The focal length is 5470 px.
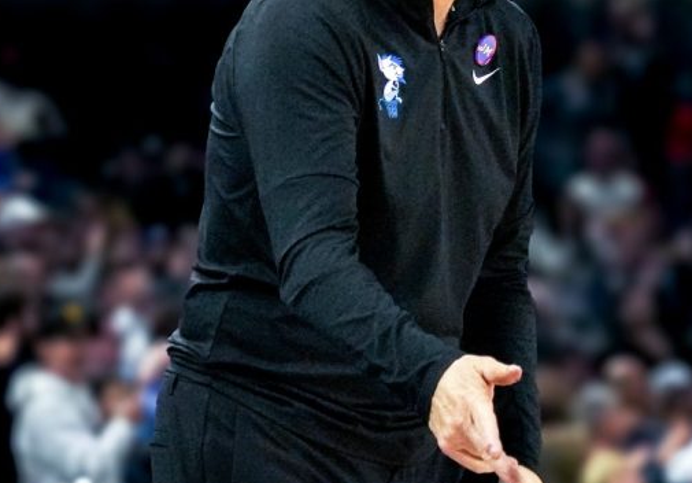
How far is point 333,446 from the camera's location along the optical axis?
20.8ft

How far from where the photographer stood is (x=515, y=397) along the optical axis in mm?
6867

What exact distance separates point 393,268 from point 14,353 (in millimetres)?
13462

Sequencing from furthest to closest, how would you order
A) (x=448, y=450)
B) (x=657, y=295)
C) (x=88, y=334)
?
(x=657, y=295) → (x=88, y=334) → (x=448, y=450)

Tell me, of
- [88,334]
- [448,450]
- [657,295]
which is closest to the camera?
[448,450]

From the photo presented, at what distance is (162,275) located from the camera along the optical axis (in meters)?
23.9

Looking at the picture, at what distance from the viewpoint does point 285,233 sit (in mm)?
6091

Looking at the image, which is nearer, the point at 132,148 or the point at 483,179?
the point at 483,179

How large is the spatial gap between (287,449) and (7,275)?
14.1m

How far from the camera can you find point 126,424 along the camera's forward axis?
1848 centimetres

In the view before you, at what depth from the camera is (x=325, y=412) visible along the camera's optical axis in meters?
6.33

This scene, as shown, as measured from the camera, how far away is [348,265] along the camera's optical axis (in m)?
6.02

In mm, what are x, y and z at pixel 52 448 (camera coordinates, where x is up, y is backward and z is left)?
(-688, -18330, 979)

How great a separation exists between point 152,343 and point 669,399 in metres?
3.93

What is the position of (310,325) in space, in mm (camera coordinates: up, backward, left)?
(-96, -6256, 41)

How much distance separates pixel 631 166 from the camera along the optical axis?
30.4m

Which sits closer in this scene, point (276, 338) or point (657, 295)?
point (276, 338)

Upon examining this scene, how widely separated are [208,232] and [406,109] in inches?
11.1

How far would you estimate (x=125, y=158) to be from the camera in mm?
28108

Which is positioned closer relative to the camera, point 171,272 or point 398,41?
point 398,41

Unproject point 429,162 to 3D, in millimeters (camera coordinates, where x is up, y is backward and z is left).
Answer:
(93, -6476, -99)

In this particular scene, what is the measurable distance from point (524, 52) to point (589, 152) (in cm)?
2315

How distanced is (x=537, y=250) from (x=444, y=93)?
2194 centimetres
